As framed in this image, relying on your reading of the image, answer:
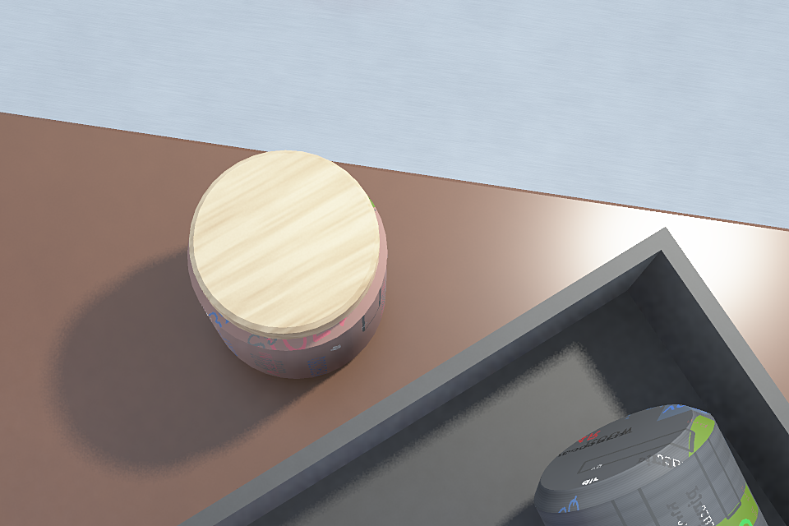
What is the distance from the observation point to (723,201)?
1.372m

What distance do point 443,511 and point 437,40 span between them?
3.051 feet

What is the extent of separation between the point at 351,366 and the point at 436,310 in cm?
4.6

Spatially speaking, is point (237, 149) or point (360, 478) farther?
point (237, 149)

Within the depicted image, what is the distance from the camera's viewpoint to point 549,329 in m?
0.542

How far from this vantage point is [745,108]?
139.9 cm

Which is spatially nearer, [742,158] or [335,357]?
[335,357]

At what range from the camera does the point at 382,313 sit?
57.2cm

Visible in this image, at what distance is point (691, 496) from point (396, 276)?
0.604ft

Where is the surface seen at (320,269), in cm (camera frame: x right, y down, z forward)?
(-2.8, 0.3, 48.7)

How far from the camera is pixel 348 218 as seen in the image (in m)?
0.493

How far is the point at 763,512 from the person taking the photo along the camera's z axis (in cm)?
55.7

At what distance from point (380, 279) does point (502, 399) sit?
98mm

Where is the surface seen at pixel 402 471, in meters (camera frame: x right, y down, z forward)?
(0.003, 0.092, 0.560)

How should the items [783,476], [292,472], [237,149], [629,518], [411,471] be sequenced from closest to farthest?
[629,518]
[292,472]
[783,476]
[411,471]
[237,149]

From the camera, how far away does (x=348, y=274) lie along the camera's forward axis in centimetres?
48.7

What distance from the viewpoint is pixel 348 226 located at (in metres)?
0.492
